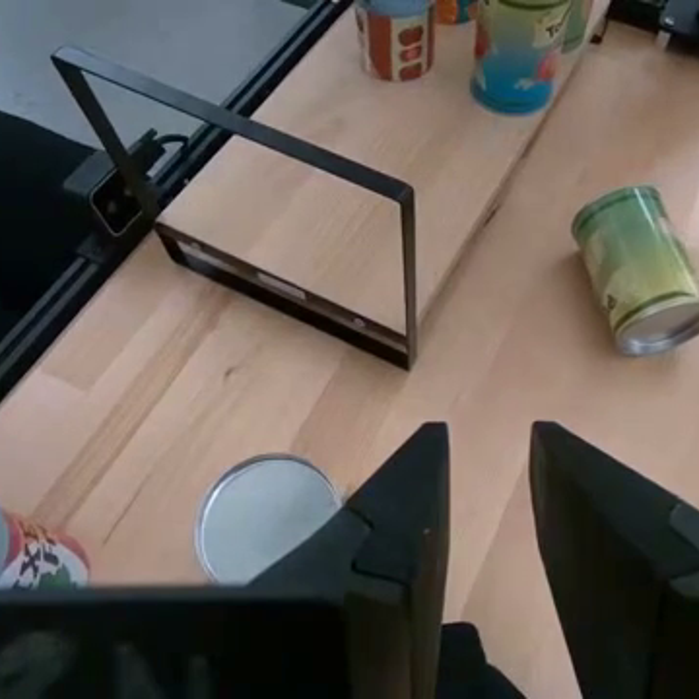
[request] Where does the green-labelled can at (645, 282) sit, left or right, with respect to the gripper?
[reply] right
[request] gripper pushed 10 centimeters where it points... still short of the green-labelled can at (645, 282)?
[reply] Yes
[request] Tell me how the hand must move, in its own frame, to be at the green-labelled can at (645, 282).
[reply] Right: 12.3 centimeters / down: 4.4 centimeters / forward: 29.1 centimeters
